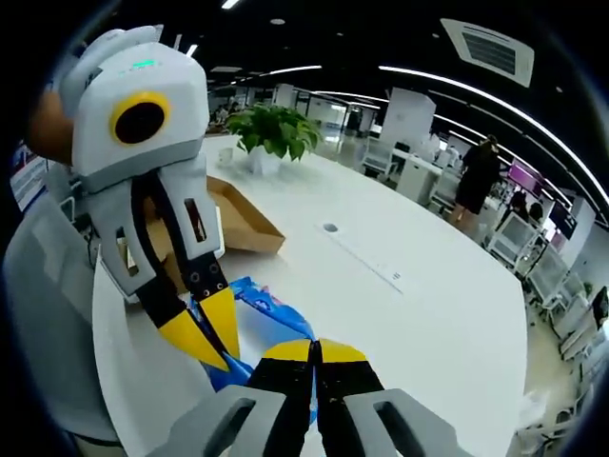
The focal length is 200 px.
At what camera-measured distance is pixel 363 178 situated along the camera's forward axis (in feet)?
3.296

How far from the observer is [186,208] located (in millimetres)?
96

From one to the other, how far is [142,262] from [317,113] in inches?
272.81

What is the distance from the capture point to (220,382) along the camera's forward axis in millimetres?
98

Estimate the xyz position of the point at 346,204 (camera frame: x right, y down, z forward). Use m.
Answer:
(0.116, -0.141, 0.687)

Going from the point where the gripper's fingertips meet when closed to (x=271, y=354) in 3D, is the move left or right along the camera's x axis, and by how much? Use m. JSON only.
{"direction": "left", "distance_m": 0.031}

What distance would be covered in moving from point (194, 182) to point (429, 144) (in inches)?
226.67

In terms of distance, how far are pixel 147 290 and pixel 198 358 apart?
1.83 inches

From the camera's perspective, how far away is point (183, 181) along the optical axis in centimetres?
9.3

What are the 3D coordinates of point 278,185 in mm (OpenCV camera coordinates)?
(-131, -220, 717)

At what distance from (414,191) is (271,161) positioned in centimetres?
263.1

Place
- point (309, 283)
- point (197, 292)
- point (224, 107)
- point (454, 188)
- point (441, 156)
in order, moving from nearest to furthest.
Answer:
point (197, 292) < point (309, 283) < point (454, 188) < point (441, 156) < point (224, 107)

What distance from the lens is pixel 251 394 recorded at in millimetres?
52

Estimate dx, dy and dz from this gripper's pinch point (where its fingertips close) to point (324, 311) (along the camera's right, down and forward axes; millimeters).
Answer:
(6, 56, 194)

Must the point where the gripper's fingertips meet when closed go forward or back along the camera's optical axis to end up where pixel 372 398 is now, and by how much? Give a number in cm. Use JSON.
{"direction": "back", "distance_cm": 7.7}

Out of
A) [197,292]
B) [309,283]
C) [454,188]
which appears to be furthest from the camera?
[454,188]

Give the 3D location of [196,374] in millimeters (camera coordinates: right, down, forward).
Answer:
(-154, 171, 191)

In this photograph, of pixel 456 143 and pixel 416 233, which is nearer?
pixel 416 233

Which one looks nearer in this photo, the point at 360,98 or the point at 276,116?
the point at 276,116

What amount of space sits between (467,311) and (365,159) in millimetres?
3210

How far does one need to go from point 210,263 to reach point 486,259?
36.29 inches

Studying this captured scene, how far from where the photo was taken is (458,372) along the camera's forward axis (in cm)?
23.7

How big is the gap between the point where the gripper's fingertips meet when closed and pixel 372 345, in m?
0.204

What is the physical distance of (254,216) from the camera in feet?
1.470

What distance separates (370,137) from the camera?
2.960m

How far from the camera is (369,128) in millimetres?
5233
